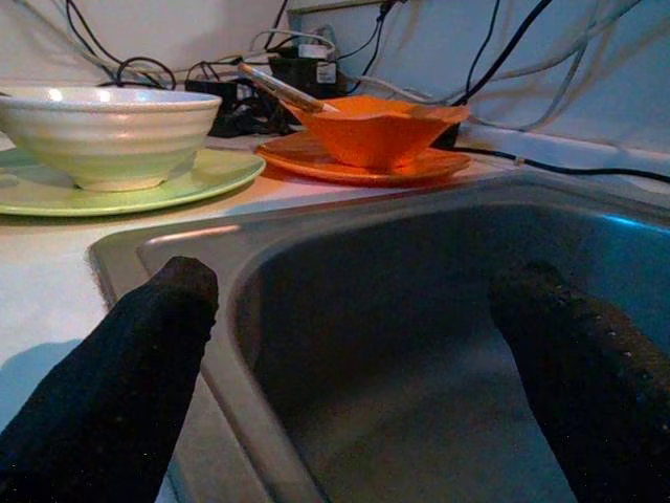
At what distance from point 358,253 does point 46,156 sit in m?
0.21

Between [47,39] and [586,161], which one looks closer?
[586,161]

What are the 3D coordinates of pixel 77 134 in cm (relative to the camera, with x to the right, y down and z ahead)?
(-15.5, -6.6, 25.1)

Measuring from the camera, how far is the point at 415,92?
2.059ft

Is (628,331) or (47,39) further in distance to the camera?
(47,39)

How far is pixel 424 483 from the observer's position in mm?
311

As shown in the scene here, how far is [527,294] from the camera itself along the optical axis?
0.275 ft

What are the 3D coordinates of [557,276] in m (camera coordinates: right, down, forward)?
(0.045, 0.006, 0.086)

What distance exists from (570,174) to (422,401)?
0.29m

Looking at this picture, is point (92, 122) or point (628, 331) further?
point (92, 122)

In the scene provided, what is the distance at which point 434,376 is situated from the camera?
384mm

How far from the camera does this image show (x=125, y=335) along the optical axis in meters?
0.07

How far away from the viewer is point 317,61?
72.4 cm

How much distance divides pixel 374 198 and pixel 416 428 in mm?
195

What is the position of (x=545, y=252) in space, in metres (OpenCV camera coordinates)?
(0.187, 0.007, 0.376)

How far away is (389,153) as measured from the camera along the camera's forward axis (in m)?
0.41

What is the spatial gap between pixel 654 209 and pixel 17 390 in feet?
1.43

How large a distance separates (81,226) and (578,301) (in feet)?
0.88

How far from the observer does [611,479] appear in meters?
0.06

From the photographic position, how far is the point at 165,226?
254 millimetres

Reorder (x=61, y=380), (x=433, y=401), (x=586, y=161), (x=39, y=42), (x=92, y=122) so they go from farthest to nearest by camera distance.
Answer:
(x=39, y=42) > (x=586, y=161) > (x=433, y=401) > (x=92, y=122) > (x=61, y=380)

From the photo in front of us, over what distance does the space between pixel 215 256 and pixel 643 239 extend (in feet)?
1.08

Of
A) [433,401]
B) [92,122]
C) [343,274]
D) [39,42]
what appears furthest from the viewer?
[39,42]
